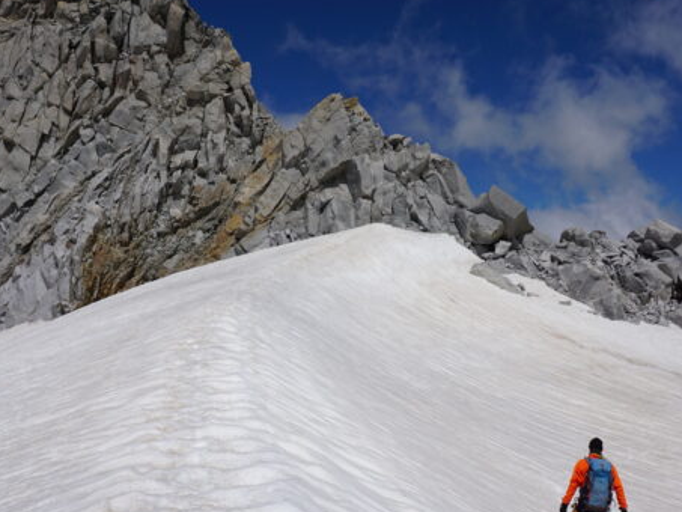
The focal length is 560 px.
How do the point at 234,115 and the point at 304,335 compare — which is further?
the point at 234,115

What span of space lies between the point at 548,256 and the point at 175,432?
29.5 metres

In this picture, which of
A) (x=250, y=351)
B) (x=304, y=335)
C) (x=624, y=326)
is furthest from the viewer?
(x=624, y=326)

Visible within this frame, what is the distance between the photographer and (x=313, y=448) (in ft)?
18.0

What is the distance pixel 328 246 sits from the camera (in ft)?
74.4

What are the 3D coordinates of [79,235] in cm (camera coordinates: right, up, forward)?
(-1706, 128, 3666)

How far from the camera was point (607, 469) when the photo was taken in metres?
6.56

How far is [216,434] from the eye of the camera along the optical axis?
199 inches

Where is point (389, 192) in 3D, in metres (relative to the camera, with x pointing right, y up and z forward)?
(3.18, 4.15, 36.80)

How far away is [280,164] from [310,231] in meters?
6.62

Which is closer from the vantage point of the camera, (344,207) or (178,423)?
(178,423)

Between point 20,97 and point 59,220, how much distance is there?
1462 centimetres

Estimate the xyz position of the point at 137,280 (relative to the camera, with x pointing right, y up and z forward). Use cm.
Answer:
(-1345, -169, 3710)

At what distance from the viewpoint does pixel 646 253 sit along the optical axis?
103 feet

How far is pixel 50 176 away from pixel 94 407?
4230 centimetres

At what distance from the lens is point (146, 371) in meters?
7.47

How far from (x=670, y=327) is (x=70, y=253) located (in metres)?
34.2

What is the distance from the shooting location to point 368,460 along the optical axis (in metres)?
5.93

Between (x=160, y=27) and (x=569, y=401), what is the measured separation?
151 ft

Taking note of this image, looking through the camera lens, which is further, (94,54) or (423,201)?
(94,54)

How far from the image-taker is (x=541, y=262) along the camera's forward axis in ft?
102

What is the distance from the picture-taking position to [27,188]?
43268 mm

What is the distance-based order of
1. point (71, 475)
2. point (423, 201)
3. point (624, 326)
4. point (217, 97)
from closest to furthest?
point (71, 475) < point (624, 326) < point (423, 201) < point (217, 97)
